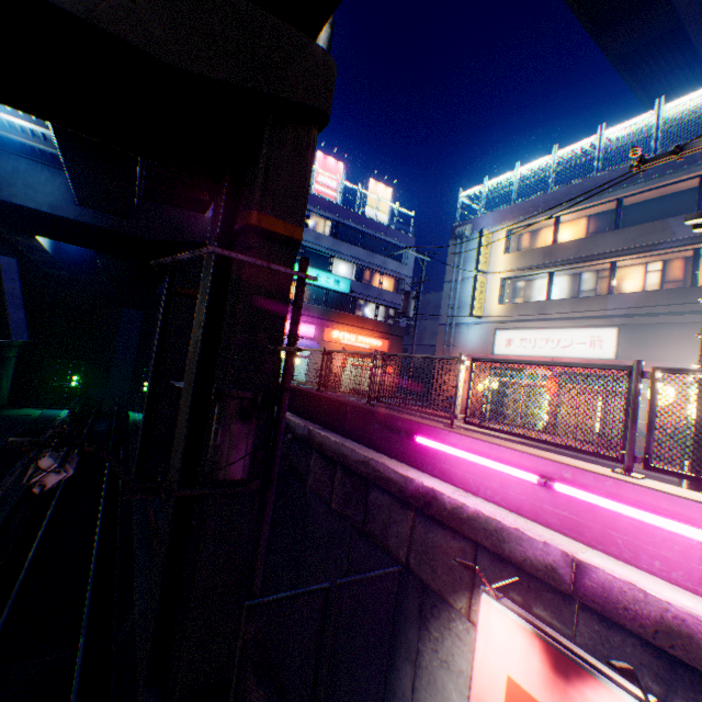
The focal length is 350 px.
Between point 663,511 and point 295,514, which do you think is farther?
point 295,514

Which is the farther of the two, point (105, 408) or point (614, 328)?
point (105, 408)

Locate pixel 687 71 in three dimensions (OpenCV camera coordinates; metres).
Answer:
(23.66, -19.65, 24.70)

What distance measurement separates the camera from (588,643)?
135 inches

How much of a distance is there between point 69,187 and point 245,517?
1790cm

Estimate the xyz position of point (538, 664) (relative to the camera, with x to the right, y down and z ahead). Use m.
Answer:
(1.70, 2.85, 3.19)

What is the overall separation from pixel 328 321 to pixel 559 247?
17.7 metres

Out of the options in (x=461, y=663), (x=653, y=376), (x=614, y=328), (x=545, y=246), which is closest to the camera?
(x=653, y=376)

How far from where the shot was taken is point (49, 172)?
1617 centimetres

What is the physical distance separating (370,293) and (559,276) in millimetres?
16515

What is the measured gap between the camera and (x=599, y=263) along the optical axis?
16516mm

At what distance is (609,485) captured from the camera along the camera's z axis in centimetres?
377

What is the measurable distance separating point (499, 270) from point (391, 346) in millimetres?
14537

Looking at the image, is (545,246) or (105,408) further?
(105,408)

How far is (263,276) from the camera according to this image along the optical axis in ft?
27.7

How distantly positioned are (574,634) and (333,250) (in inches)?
1150

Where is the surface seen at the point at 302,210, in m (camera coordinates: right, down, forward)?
(-1.22, -3.53, 8.80)

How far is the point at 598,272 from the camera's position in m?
17.3

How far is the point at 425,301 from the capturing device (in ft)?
133

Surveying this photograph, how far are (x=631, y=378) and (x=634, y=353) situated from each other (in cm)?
1411

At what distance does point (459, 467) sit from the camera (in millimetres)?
5395

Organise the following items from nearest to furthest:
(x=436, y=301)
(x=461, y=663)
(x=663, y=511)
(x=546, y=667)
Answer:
1. (x=546, y=667)
2. (x=663, y=511)
3. (x=461, y=663)
4. (x=436, y=301)

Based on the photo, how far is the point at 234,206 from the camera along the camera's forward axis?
8.78 m
